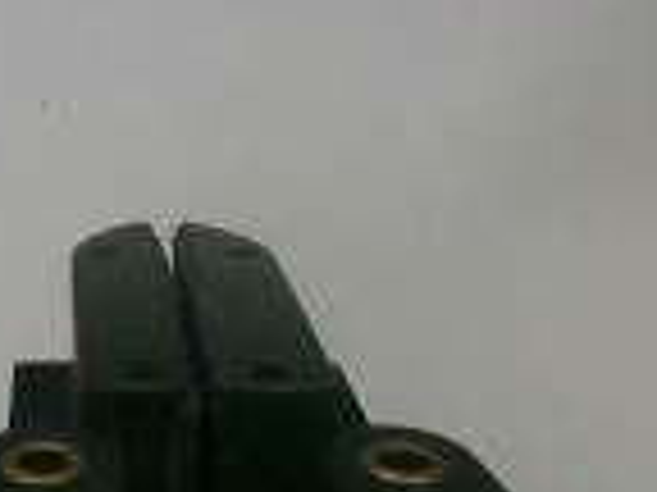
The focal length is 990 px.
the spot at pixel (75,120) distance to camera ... 22 centimetres
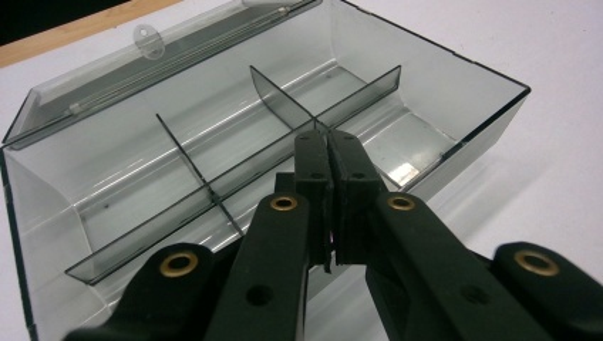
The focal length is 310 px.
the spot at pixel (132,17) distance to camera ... 32 centimetres
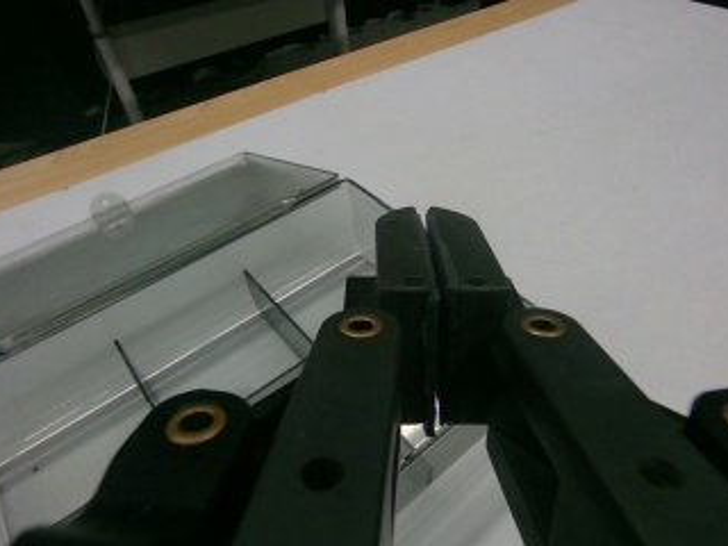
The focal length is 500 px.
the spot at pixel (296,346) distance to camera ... 22 centimetres
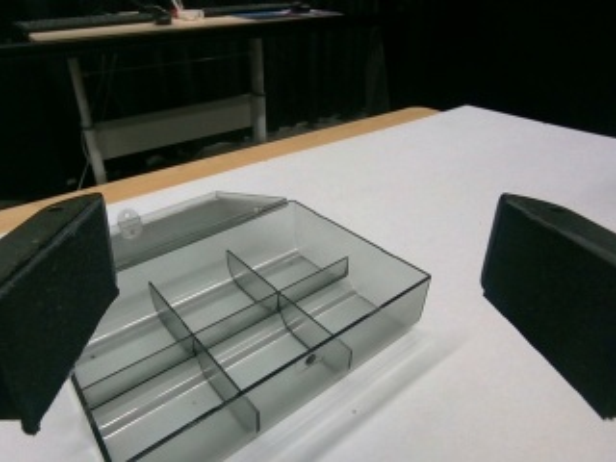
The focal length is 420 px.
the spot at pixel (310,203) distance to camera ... 42 centimetres
